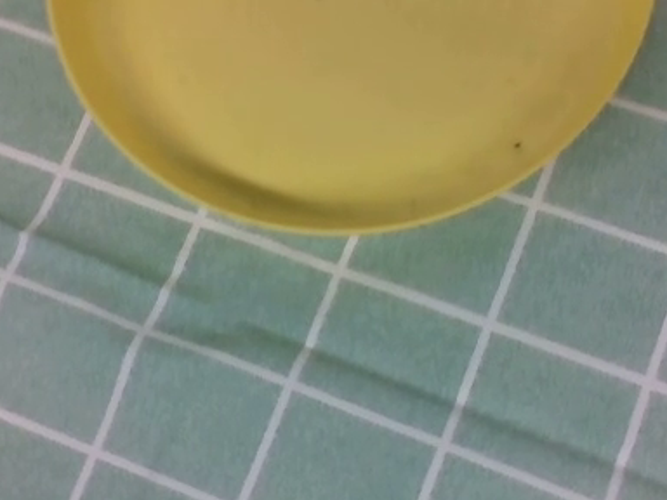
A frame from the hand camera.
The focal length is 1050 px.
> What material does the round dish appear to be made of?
It looks like it is made of plastic.
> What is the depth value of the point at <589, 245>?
about 12.9 in
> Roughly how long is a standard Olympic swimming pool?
An Olympic swimming pool is 50 metres long.
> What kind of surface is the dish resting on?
It is resting on a green checked cloth with white lines.
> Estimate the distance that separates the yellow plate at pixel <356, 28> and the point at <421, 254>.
about 3.1 in
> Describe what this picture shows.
A round yellow plate, partly out of view at the top, sits on a creased green cloth with a grid of white lines.
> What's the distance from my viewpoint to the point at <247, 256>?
about 13.2 in
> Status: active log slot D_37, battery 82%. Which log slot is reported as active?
Log slot D_37.
